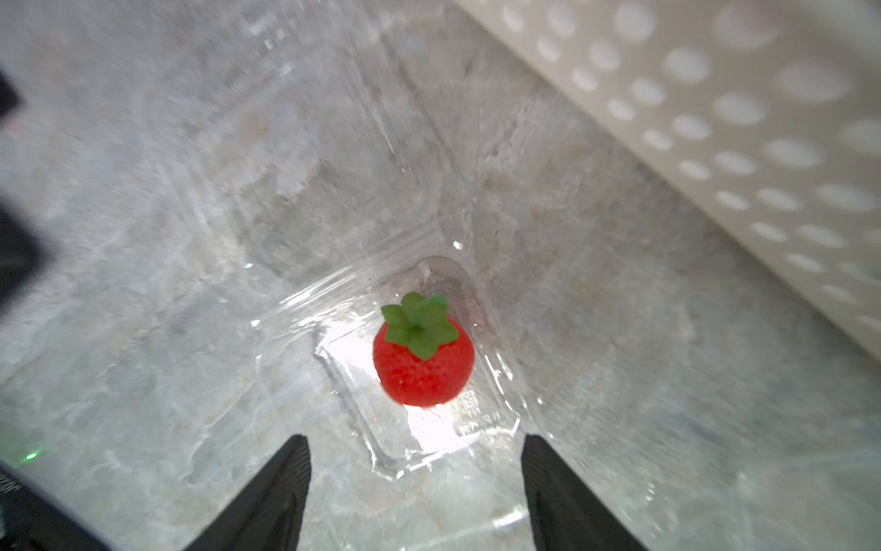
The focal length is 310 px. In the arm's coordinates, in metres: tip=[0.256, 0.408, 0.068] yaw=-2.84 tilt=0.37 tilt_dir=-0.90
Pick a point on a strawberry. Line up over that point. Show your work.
Strawberry: at (423, 349)
Spot straight below the gripper: (432, 407)
Offset right in the image: about -0.004 m
Offset up in the image: about 0.022 m
Image right, in the arm's axes = (cos(yaw), sin(yaw)) = (cos(-2.84), sin(-2.84)) = (-0.955, -0.297)
Image up, in the arm's axes = (-sin(yaw), cos(yaw)) = (0.297, -0.955)
Move = offset right * image right + offset up * image up = -0.004 * (-0.955, -0.297) + 0.022 * (0.297, -0.955) = (0.010, -0.020) m
Target = tip + move = (0.256, 0.408) + (0.010, -0.020) = (0.266, 0.388) m
Distance to move = sqrt(0.010^2 + (-0.020)^2) = 0.022 m
Lined up to begin with (within 0.02 m)? 0.022 >= 0.02, so no
